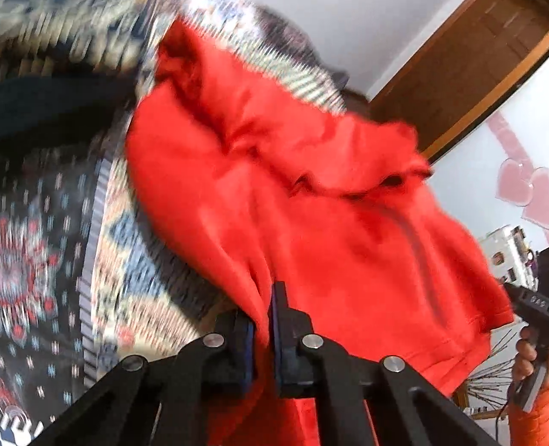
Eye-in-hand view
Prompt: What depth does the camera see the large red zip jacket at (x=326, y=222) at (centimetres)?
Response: approximately 27.9 centimetres

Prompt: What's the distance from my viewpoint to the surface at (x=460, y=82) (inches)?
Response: approximately 50.4 inches

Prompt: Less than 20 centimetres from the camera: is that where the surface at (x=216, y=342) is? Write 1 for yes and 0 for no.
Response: 1

